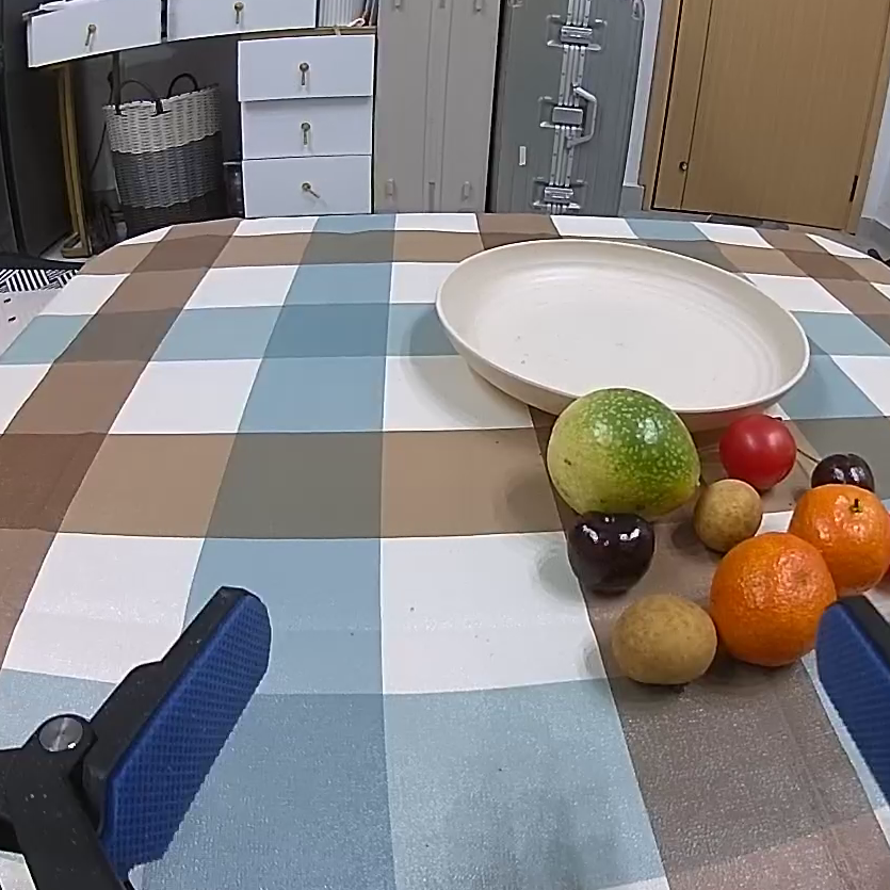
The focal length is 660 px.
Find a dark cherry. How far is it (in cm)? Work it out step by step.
Pixel: (609, 543)
Edge pixels: (568, 553), (652, 553)
Size in pixels = 652 - 568 = 84 px
True size ≈ 2.7 cm
Distance from the camera = focal length · true size / size in pixels = 660 · 2.7 / 84 = 21.2 cm
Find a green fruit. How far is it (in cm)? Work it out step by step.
Pixel: (620, 451)
Edge pixels: (547, 452), (696, 452)
Size in pixels = 696 - 547 = 149 px
True size ≈ 5.1 cm
Distance from the camera = focal length · true size / size in pixels = 660 · 5.1 / 149 = 22.6 cm
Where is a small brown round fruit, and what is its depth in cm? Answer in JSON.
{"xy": [662, 638], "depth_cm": 16.9}
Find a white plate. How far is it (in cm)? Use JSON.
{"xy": [555, 321], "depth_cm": 36.7}
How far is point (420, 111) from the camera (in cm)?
146.9
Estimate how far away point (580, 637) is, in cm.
19.4
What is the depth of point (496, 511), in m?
0.240
